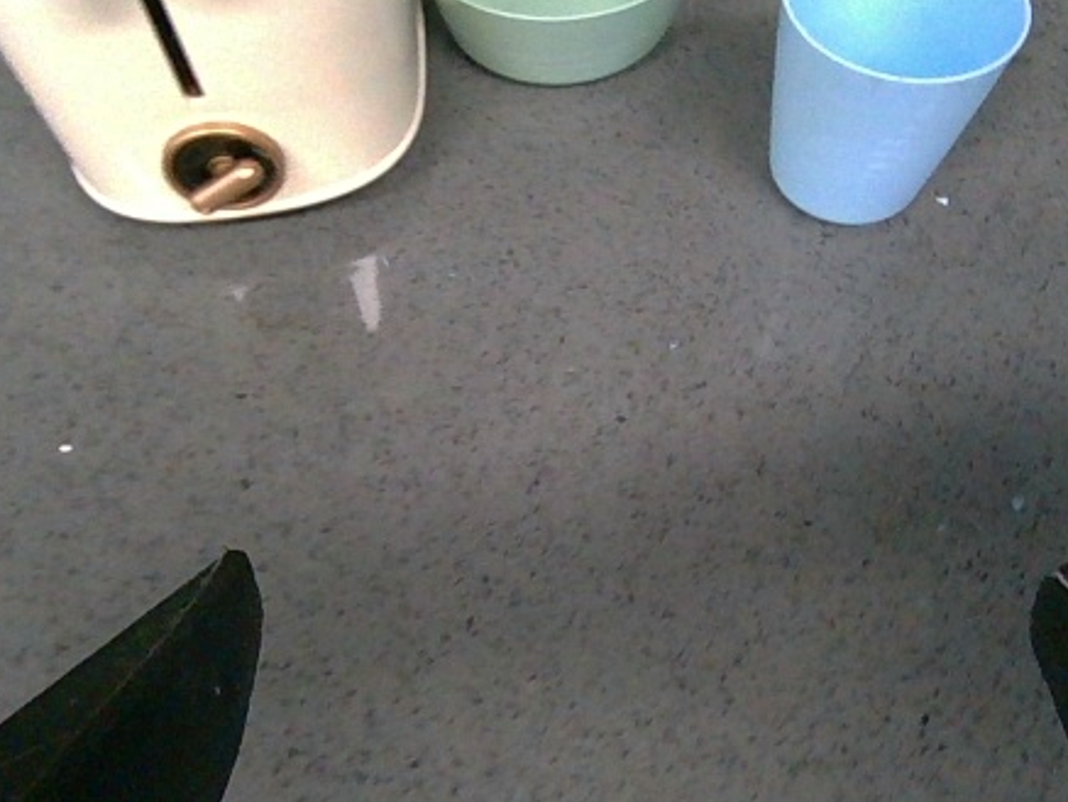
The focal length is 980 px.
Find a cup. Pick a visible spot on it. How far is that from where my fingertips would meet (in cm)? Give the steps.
Where the fingertips would meet: pixel (636, 594), depth ~ 10.2 cm
Cup: pixel (903, 18), depth ~ 34.8 cm
Forward = object depth - fingertip depth = 34.8 - 10.2 = 24.6 cm
Right of the fingertips ~ 11.7 cm
Down from the fingertips ~ -15.4 cm
Total distance = sqrt(forward**2 + right**2 + down**2) = sqrt(24.6**2 + 11.7**2 + (-15.4)**2) = 31.3 cm
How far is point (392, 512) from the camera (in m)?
0.308
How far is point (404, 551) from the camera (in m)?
0.301
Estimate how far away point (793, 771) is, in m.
0.264
